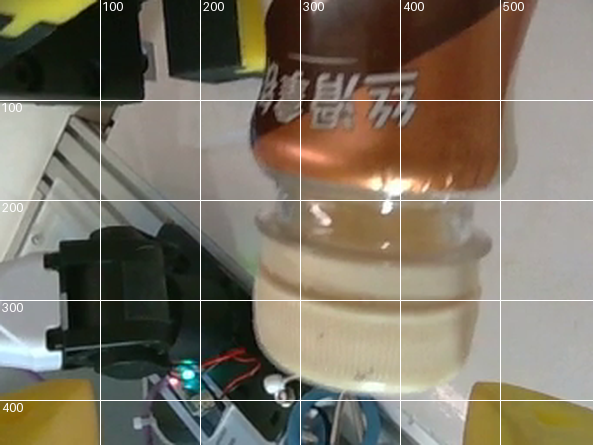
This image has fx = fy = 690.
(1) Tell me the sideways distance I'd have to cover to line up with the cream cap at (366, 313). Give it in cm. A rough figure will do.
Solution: 1 centimeter to the right
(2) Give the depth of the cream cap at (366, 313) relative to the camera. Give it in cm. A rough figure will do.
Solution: about 8 centimeters
